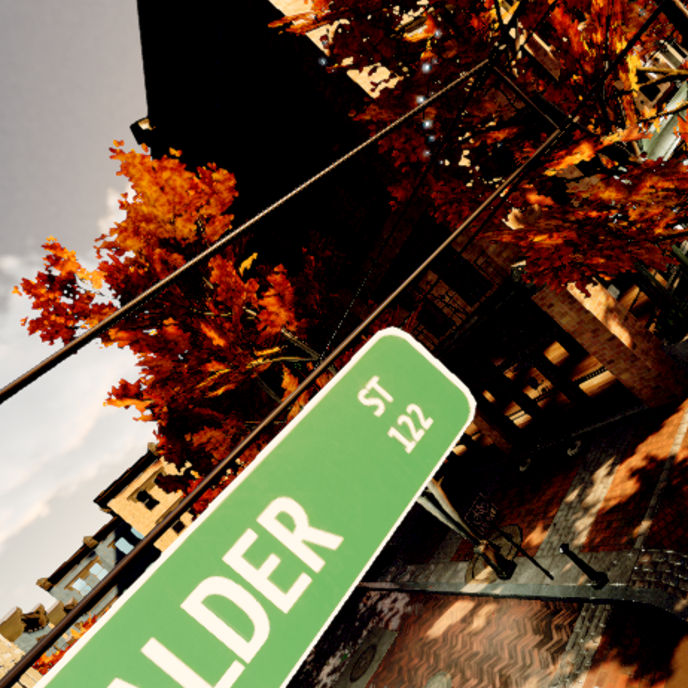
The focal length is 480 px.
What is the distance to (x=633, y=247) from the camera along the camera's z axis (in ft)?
20.5

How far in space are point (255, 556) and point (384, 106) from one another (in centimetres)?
667

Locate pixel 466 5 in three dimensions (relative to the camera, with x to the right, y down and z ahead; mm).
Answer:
(1583, -4182, 6321)

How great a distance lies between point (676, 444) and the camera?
7771 mm

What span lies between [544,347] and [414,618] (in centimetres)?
1368

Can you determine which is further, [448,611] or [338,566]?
[448,611]

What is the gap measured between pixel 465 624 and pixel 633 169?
8.91 m

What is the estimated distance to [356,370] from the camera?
1.69 meters

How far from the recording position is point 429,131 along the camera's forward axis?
6900 millimetres

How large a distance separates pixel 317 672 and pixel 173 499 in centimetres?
3042

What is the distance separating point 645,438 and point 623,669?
187 inches

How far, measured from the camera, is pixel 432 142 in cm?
696

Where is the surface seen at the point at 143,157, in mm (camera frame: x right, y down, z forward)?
(-2989, -2781, 8013)

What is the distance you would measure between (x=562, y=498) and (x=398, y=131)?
797cm

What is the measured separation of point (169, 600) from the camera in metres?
1.24

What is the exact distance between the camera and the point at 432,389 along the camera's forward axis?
1.74 m

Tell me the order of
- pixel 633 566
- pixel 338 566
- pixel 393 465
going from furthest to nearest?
1. pixel 633 566
2. pixel 393 465
3. pixel 338 566

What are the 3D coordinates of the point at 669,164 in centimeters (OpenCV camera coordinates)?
(382, -208, 545)

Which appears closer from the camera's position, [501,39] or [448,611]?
[501,39]

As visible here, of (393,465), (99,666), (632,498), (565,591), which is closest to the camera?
(99,666)

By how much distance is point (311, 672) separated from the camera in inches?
582

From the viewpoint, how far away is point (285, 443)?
1505 millimetres

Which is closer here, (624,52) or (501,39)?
(624,52)
